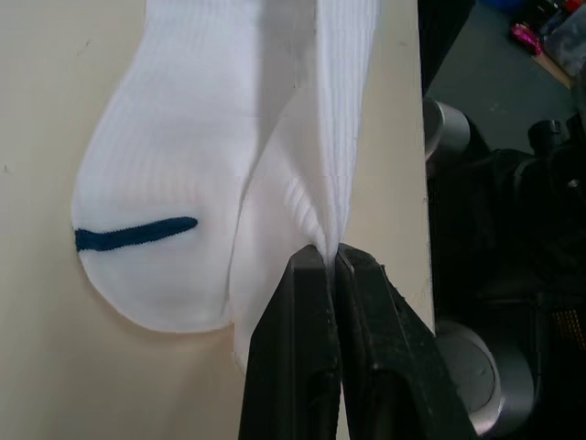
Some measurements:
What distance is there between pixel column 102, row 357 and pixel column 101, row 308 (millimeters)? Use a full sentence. Pixel column 101, row 308 lies at a distance from pixel column 102, row 357 of about 16 millimeters.
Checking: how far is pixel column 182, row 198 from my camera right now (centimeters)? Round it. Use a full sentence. The distance from the camera to pixel column 182, row 198 is 14 centimeters.
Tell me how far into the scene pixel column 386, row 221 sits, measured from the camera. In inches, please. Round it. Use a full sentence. From the viewpoint of this photo, pixel column 386, row 221 is 7 inches away.
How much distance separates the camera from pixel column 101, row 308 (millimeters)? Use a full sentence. Along the camera's viewing axis, pixel column 101, row 308 is 119 millimeters out.
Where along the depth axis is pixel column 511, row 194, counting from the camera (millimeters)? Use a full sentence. Pixel column 511, row 194 has a depth from the camera of 277 millimeters.
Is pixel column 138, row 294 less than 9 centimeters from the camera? No.
